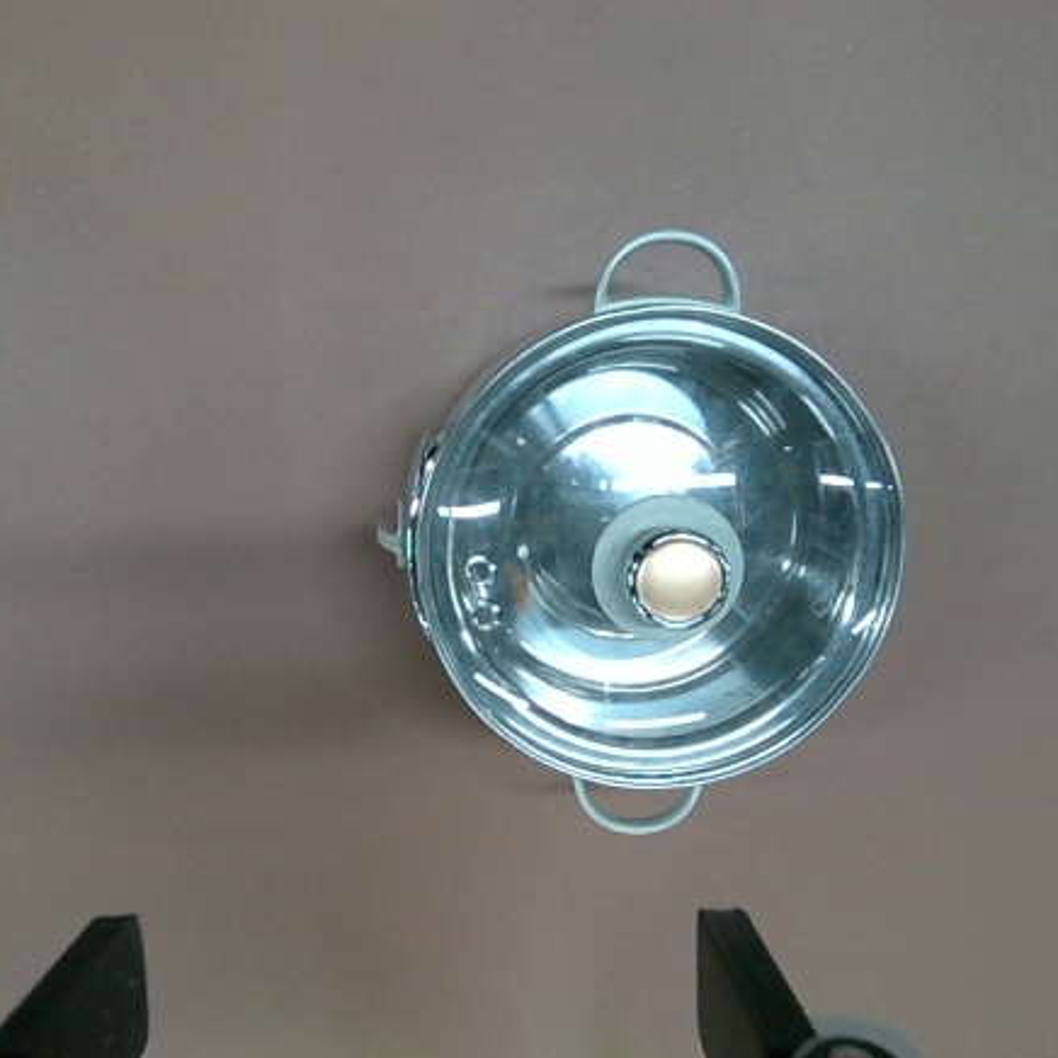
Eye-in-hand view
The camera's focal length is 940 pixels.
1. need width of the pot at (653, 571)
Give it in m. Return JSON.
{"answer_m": 0.242}
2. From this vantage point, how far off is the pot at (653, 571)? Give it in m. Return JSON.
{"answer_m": 0.411}
